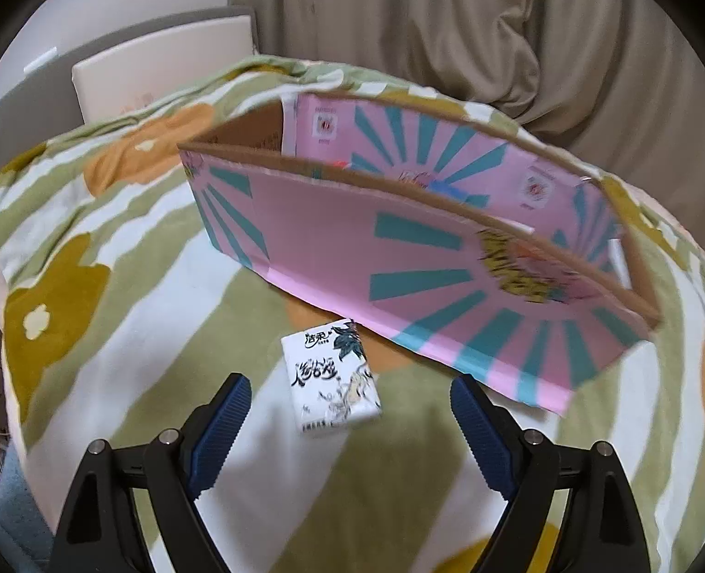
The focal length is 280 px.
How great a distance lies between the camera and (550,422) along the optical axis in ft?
0.460

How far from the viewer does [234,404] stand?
9.4cm

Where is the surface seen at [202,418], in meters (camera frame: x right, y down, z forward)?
(-0.050, 0.044, 0.078)

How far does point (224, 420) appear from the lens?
85mm

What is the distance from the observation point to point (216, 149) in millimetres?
131

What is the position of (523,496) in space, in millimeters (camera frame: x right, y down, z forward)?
(46, 54, 49)

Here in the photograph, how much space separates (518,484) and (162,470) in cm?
10.0

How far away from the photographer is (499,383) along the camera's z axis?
0.140m

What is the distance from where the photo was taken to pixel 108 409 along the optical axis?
127 millimetres

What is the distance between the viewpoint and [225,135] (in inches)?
6.78

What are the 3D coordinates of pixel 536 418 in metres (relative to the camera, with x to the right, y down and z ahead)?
(0.122, 0.085, 0.143)

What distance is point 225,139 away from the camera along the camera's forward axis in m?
0.174

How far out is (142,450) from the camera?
6.2 centimetres
